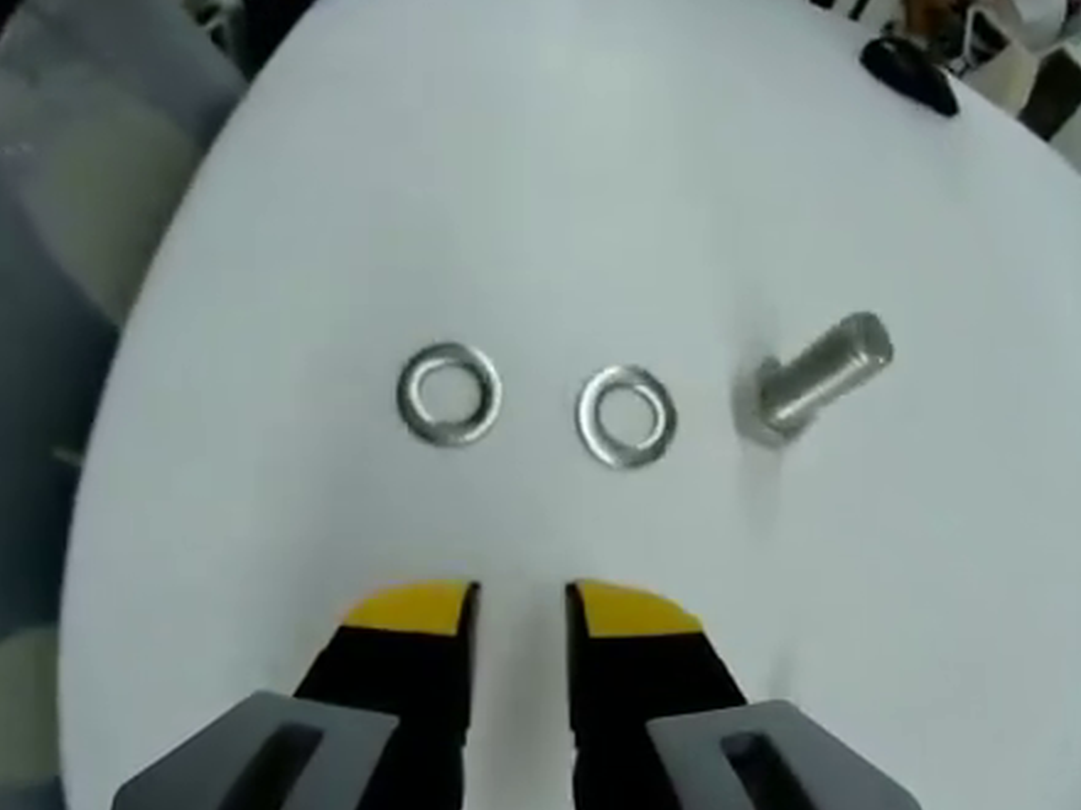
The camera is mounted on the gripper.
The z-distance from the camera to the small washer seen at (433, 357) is 179 mm.
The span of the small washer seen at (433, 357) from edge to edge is 34 mm.
